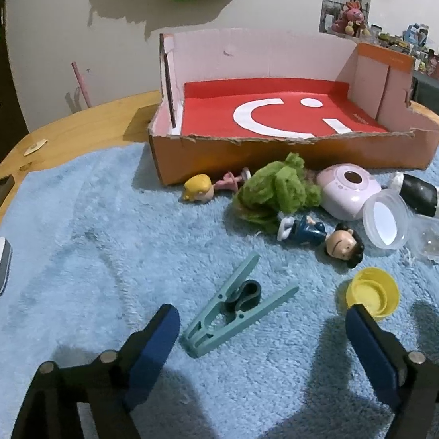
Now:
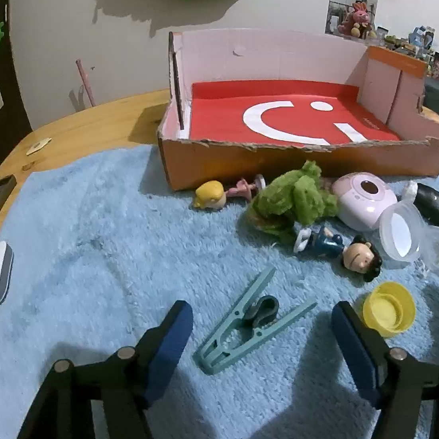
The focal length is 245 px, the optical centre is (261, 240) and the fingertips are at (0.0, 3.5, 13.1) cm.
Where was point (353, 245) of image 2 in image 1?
[336, 233]
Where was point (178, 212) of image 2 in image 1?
[168, 206]
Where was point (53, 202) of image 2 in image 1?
[50, 201]
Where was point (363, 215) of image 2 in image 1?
[347, 204]
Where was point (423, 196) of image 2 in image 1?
[409, 187]
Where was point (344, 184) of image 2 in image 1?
[328, 175]
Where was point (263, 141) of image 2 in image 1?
[252, 137]
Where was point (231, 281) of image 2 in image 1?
[217, 269]
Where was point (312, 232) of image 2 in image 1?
[295, 221]
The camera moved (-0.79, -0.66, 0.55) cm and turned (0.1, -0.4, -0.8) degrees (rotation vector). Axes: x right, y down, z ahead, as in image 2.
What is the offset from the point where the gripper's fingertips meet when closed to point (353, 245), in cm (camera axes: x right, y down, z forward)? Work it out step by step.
Same point in image 1: (336, 233)
Lens distortion: too large to triangulate
Depth by eye: about 13.4 cm
Right of the camera: about 5.3 cm
Down from the camera: about 0.3 cm
Offset = (right, down, depth) - fingertips = (5.3, 0.3, 13.4) - (0.0, 3.5, 13.1) = (5.3, -3.2, 0.3) cm
Between the fingers? no
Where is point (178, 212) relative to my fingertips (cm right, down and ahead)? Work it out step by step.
Same point in image 1: (168, 206)
Lens distortion: small
With the camera's turn undone = (168, 206) rotated by (-0.1, 0.4, 0.8) degrees = (170, 205)
Parallax in x = 170 - 178 = -8 px, too small to triangulate
Depth by eye: about 16.3 cm
Right of the camera: about -5.8 cm
Down from the camera: about -1.9 cm
Offset = (right, down, depth) - fingertips = (-5.8, -1.9, 16.3) - (0.0, 3.5, 13.1) = (-5.8, -5.4, 3.2) cm
Between the fingers? no
